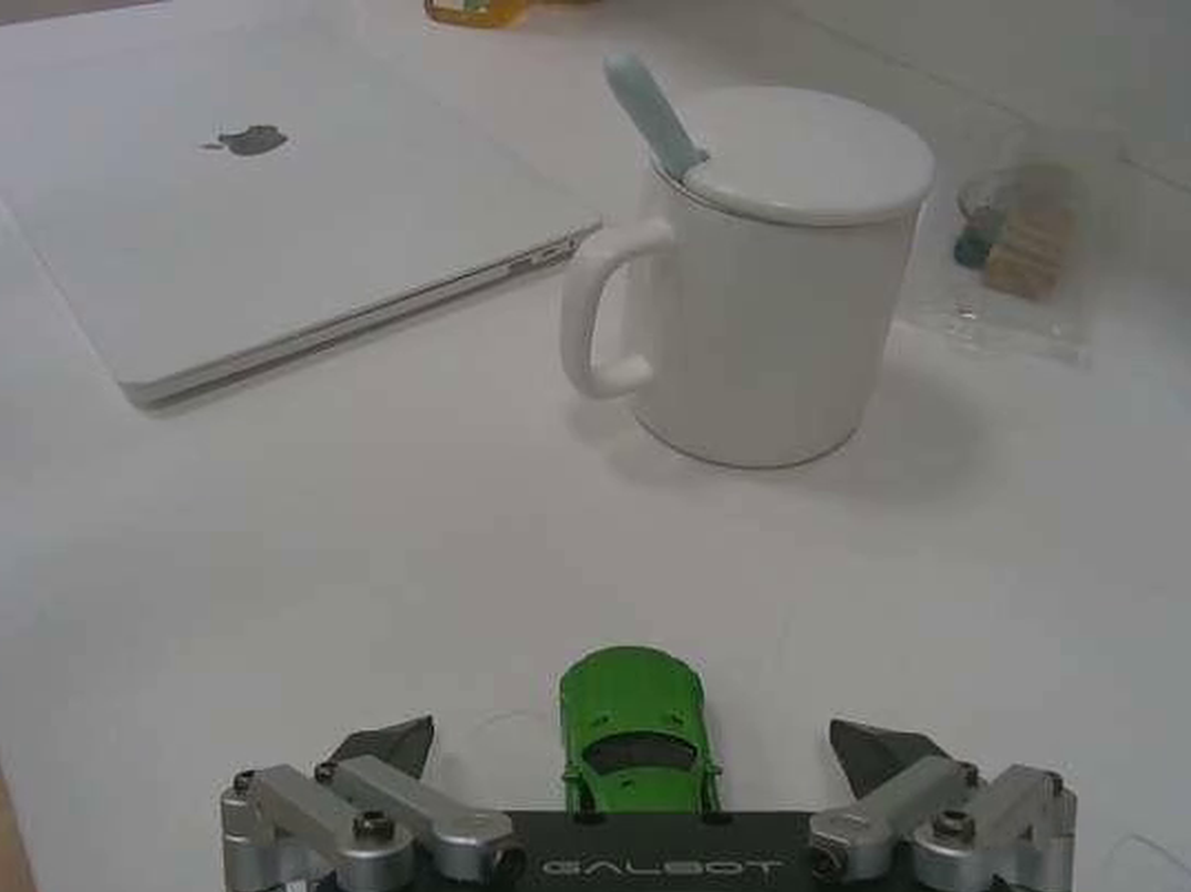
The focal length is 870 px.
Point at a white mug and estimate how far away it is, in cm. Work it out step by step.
Pixel: (760, 308)
Opposite edges: (563, 314), (891, 314)
Span in the image = 891 - 563 = 328 px
Actual span ~ 10.3 cm
Depth = focal length * actual span / span in the image = 870 * 10.3 / 328 = 27.3 cm
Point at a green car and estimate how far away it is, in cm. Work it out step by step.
Pixel: (632, 702)
Opposite edges: (563, 730), (705, 730)
Span in the image = 705 - 563 = 142 px
Actual span ~ 3.5 cm
Depth = focal length * actual span / span in the image = 870 * 3.5 / 142 = 21.4 cm
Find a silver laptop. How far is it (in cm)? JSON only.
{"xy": [237, 200], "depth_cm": 38.4}
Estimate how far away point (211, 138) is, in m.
0.42
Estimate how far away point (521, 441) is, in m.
0.30
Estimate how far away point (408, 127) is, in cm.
43.7
